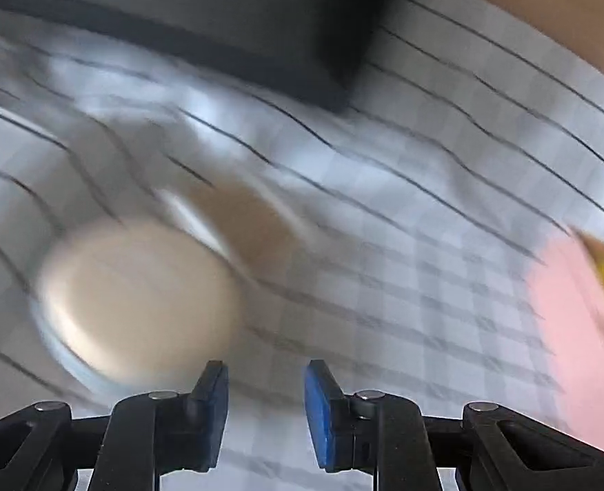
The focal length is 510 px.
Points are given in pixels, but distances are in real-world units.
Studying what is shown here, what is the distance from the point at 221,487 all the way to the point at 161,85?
283 mm

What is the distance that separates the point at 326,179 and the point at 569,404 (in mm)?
247

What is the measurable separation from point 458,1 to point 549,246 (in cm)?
22.4

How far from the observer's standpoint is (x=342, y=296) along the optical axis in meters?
0.33

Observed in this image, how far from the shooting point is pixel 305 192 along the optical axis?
38.4 cm

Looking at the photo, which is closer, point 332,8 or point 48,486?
point 48,486

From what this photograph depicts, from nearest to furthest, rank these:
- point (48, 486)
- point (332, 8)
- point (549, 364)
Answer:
point (48, 486) < point (332, 8) < point (549, 364)

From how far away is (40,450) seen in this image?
0.233 feet

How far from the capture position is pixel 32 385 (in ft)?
0.67

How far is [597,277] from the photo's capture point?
1.143 feet

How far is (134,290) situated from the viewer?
0.728 feet

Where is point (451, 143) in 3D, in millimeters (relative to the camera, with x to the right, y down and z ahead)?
(122, -83, 403)

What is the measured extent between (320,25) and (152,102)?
14.1 cm

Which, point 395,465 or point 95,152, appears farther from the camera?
point 95,152

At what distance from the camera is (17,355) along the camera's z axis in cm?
20.9

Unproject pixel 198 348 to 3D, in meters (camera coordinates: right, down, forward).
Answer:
(-0.044, 0.044, 0.217)

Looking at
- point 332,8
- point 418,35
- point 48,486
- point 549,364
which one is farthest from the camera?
point 418,35

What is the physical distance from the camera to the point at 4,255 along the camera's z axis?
0.717ft

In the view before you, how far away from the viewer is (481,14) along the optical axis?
0.39 m

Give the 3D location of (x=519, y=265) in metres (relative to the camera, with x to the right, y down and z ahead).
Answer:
(0.196, 0.018, 0.437)

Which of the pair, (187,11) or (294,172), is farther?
(294,172)

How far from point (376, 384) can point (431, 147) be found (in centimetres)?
20.0

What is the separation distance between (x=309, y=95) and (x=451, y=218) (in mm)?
169
